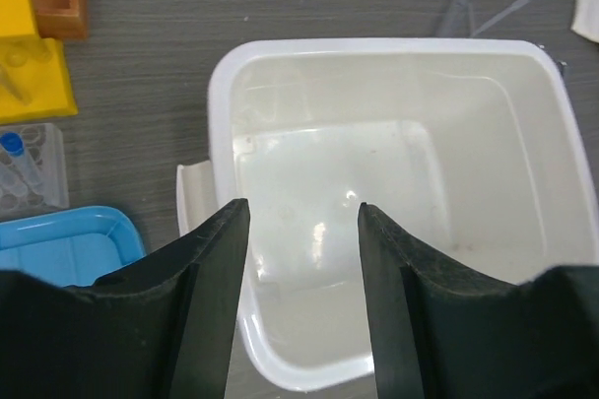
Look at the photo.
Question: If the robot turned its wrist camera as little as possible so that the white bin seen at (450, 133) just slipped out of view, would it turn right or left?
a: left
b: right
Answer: a: left

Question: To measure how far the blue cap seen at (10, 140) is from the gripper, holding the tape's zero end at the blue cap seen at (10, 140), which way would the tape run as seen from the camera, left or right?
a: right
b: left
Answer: a: right

